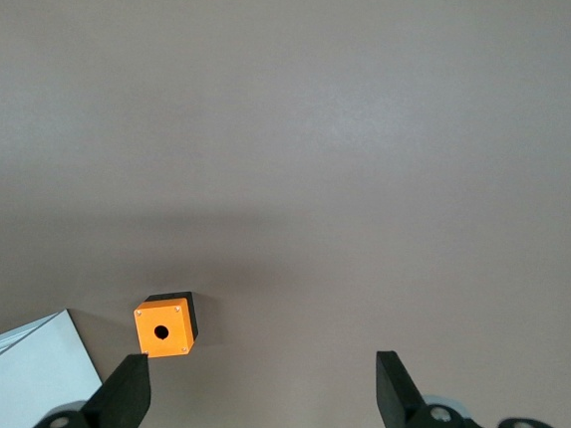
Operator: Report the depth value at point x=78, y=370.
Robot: approximately 60.5 cm
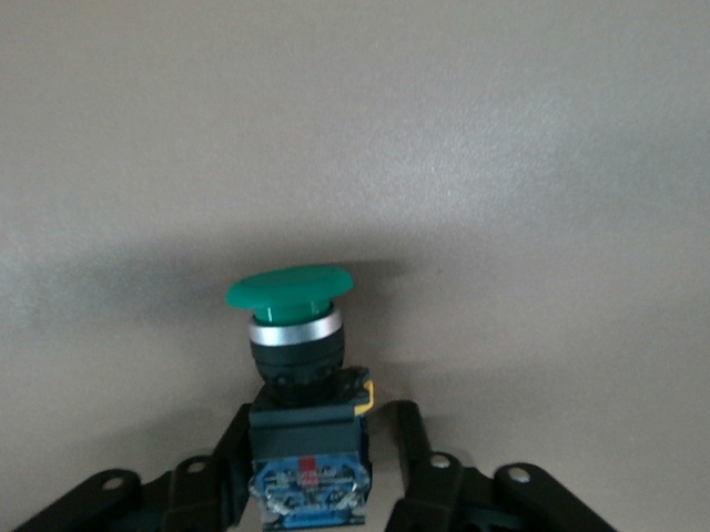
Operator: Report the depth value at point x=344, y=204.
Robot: approximately 14.8 cm
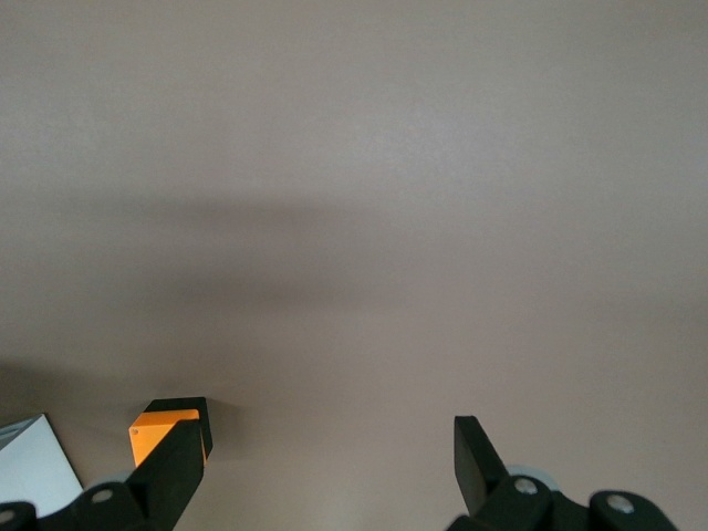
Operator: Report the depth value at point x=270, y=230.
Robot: approximately 51.8 cm
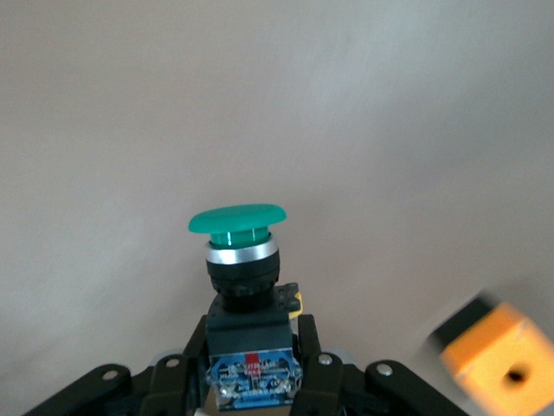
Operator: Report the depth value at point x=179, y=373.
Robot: approximately 11.0 cm
